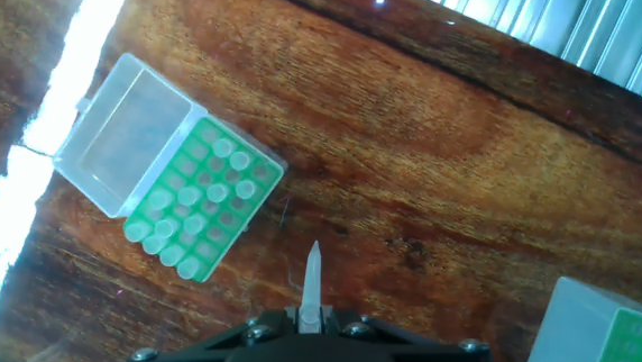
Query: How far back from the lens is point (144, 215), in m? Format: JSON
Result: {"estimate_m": 0.433}
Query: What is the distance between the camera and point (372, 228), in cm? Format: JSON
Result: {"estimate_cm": 57.1}
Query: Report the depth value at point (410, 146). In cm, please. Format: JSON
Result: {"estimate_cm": 56.3}
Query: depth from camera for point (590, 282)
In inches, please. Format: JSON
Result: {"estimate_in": 22.6}
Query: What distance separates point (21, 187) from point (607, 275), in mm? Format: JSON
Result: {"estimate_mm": 664}
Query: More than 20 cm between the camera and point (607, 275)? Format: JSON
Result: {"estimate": true}
